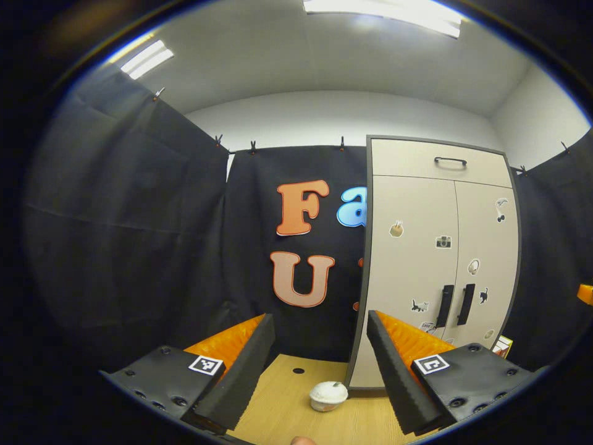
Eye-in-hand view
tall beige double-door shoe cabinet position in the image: x=418, y=259
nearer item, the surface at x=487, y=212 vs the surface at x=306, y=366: the surface at x=487, y=212
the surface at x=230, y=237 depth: 108.9cm
